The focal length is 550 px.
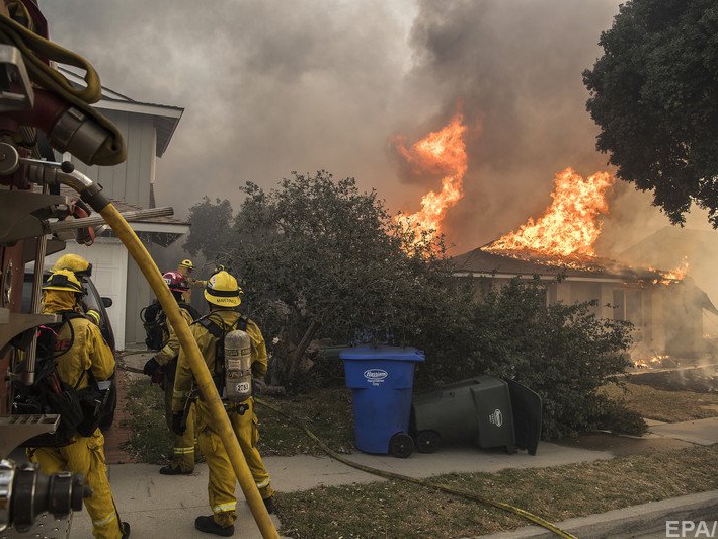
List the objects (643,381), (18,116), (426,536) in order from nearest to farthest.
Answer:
(18,116) → (426,536) → (643,381)

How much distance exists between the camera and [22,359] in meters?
2.46

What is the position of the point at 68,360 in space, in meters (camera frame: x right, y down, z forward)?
(-1.80, 0.56, 3.38)

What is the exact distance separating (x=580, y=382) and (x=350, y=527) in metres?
4.99

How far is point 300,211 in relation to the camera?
9.09 meters

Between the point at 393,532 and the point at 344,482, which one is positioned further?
the point at 344,482

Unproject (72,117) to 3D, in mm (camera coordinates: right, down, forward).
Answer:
(-878, -467, 1675)

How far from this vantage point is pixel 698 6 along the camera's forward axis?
9762 millimetres

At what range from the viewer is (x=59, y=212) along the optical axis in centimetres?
236

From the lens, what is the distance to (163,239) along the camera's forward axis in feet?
43.2

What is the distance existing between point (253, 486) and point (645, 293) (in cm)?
2087

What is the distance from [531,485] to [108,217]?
484 cm

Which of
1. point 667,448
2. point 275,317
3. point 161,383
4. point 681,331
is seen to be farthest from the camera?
point 681,331

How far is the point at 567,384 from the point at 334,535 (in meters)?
4.92

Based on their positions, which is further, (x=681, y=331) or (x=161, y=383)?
(x=681, y=331)

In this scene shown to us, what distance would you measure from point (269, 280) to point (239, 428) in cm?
402

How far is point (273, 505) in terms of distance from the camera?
14.7 feet

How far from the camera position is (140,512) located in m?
4.30

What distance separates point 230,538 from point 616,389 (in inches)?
406

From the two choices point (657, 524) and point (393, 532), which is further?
point (657, 524)

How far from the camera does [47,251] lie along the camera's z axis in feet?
9.66

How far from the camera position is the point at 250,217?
30.7 feet

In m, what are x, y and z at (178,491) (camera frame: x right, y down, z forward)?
(-1.58, 1.95, 4.78)
